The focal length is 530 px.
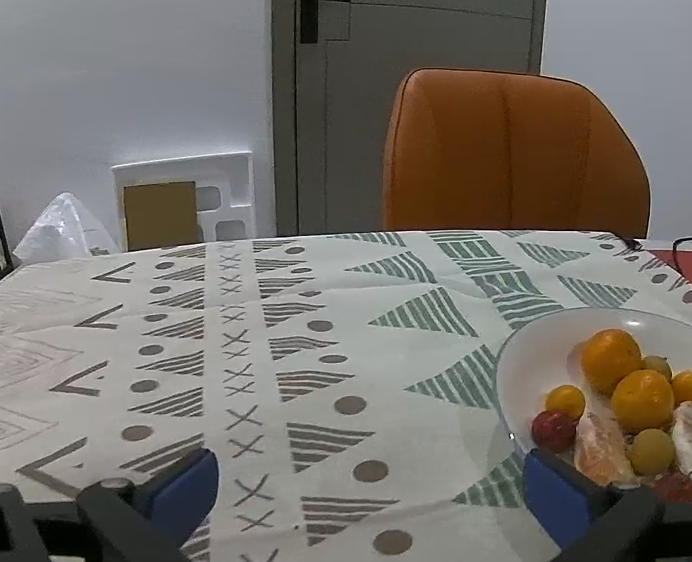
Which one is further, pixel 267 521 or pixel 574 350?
pixel 574 350

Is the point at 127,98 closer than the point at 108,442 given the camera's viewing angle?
No

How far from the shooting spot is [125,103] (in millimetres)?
1510

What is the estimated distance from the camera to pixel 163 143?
1586mm

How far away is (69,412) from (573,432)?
297mm

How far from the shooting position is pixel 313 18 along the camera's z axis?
1.48 m

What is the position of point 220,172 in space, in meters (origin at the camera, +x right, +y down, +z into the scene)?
(-0.399, -0.350, 1.638)

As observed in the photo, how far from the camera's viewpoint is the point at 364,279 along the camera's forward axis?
442 mm

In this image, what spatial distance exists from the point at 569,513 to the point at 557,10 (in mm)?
1765

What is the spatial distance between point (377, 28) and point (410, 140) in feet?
3.33

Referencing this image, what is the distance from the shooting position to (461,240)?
0.53m

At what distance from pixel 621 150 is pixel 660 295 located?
0.45 m

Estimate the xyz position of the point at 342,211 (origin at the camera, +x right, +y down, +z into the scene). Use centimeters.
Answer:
(-1.2, -23.4, 177.6)

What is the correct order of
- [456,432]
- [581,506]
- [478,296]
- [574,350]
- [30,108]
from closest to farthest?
1. [581,506]
2. [456,432]
3. [574,350]
4. [478,296]
5. [30,108]

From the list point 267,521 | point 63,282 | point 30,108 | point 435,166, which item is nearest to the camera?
point 267,521

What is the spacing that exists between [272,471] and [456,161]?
0.59 metres

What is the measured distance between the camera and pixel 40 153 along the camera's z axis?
151.8 centimetres

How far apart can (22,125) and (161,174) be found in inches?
21.04

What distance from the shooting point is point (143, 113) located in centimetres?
153.3

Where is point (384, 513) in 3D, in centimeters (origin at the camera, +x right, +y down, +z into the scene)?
(1.8, 11.2, 23.8)

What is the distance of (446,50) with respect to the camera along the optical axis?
1578mm

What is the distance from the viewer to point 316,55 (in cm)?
153.8

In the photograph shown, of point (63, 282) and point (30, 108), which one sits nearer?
point (63, 282)
